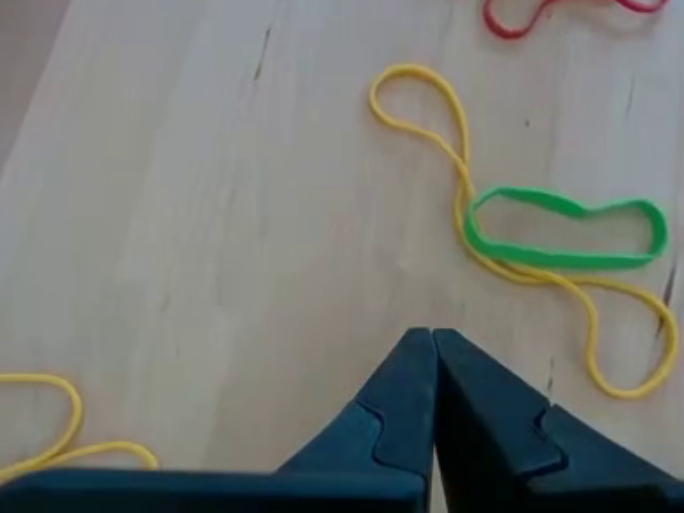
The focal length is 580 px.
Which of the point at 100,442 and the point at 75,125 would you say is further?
the point at 75,125

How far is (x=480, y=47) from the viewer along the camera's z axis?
0.22 metres

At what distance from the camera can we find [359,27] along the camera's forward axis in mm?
218

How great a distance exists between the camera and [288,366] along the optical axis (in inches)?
7.47

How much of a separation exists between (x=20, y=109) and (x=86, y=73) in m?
0.03

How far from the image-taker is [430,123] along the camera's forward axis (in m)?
0.21

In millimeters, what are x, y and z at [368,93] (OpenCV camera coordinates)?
(10, -60, 212)

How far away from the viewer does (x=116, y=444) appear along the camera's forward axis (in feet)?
0.60

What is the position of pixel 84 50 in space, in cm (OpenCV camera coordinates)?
(-9.3, -7.5, 21.0)

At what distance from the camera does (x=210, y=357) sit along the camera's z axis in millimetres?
189

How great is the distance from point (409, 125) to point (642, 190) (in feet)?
0.29

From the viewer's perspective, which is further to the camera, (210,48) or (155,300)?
(210,48)

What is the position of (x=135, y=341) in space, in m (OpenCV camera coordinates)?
(-0.067, 0.028, 0.189)

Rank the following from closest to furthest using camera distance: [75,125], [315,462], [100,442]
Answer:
1. [315,462]
2. [100,442]
3. [75,125]

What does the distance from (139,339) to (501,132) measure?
14.7 centimetres

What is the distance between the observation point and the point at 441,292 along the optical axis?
0.20 m

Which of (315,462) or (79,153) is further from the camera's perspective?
(79,153)

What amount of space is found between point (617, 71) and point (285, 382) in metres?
0.17

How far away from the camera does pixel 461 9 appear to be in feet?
0.73

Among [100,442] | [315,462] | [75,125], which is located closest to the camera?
[315,462]

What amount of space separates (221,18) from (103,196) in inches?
3.11

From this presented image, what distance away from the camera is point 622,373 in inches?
7.65

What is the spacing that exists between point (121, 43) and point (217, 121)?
0.05 metres
